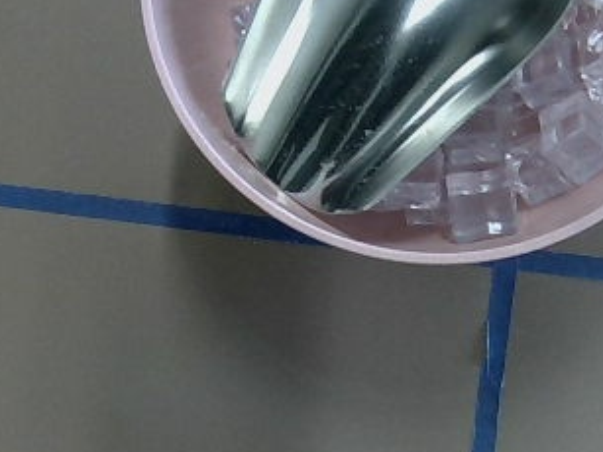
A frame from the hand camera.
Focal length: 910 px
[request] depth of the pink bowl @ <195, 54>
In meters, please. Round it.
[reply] 0.34
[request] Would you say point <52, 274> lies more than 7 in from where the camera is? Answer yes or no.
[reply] yes
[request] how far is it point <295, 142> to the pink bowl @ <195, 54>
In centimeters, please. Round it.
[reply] 5
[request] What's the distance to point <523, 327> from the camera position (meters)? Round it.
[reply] 0.38
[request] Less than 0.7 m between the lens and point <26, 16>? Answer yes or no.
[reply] yes
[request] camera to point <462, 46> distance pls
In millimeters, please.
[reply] 322
